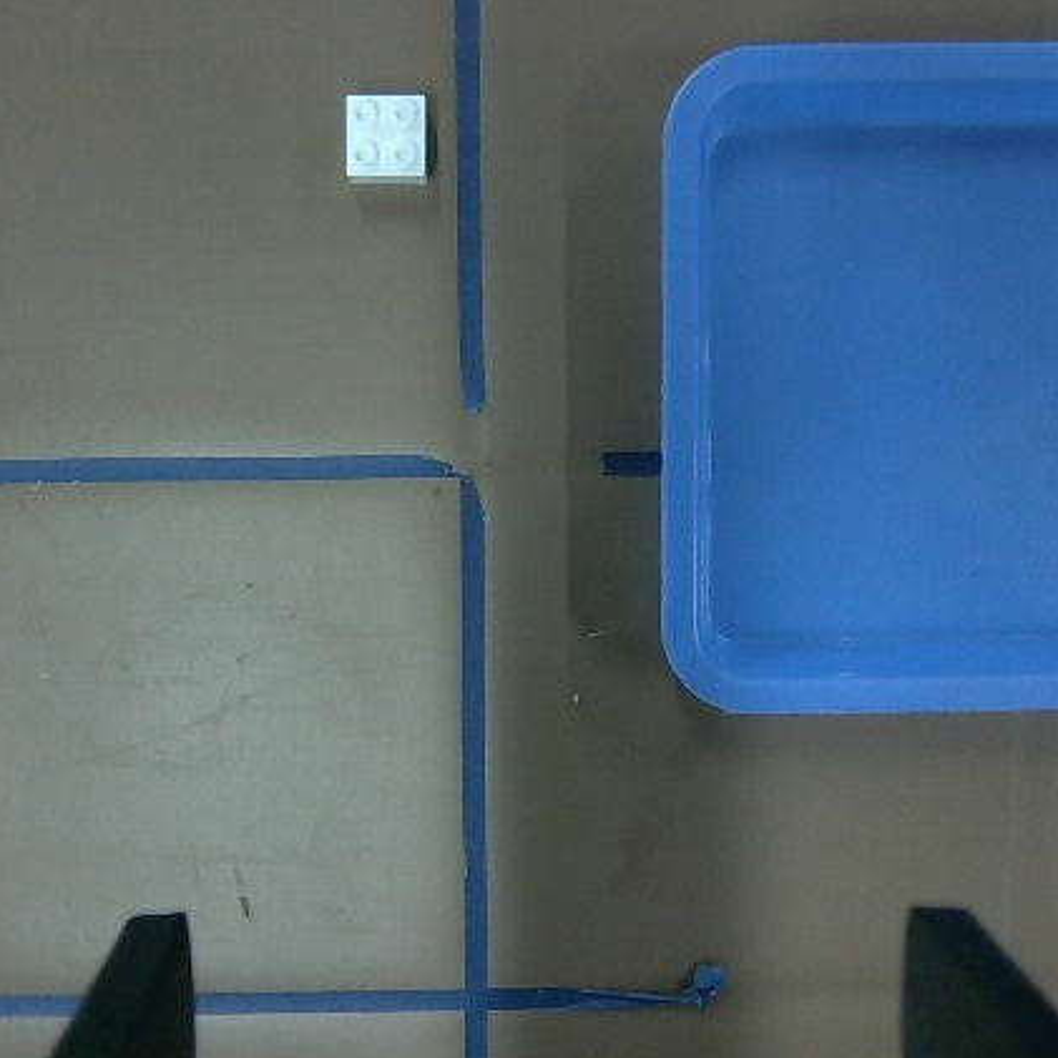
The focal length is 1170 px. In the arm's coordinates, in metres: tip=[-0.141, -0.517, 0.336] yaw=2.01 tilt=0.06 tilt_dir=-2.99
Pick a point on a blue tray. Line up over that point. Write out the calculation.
Blue tray: at (963, 267)
Going straight down, the gripper lands at: (486, 592)
Error right in the image: about 0.202 m
Error up in the image: about 0.135 m
Image right, in the arm's axes = (cos(yaw), sin(yaw)) = (cos(2.01), sin(2.01)) = (-0.425, 0.905)
Image up, in the arm's axes = (-sin(yaw), cos(yaw)) = (-0.905, -0.425)
Move = error right * image right + error up * image up = 0.202 * (-0.425, 0.905) + 0.135 * (-0.905, -0.425) = (-0.208, 0.125) m
Goal = tip + move = (-0.141, -0.517) + (-0.208, 0.125) = (-0.349, -0.392) m
Length of the move = sqrt((-0.208)^2 + 0.125^2) = 0.243 m
Lined up already (within 0.02 m)? 0.243 >= 0.02, so no
